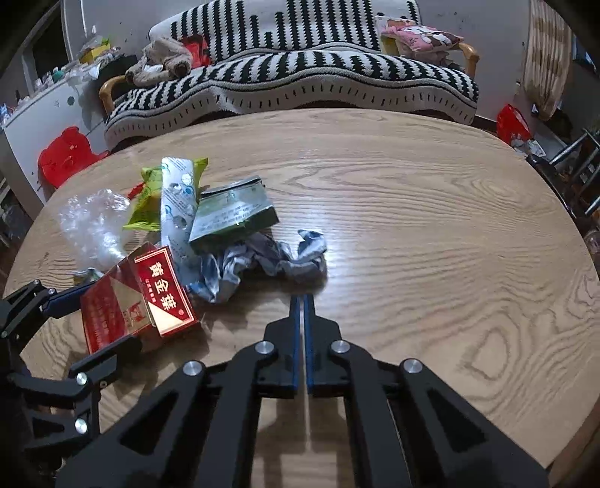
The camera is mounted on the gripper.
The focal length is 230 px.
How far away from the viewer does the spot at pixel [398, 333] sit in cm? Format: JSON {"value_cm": 12.8}
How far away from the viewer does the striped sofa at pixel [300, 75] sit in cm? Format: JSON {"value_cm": 60.5}
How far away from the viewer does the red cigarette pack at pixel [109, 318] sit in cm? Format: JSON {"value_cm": 10.7}
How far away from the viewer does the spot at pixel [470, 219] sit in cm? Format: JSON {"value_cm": 17.9}
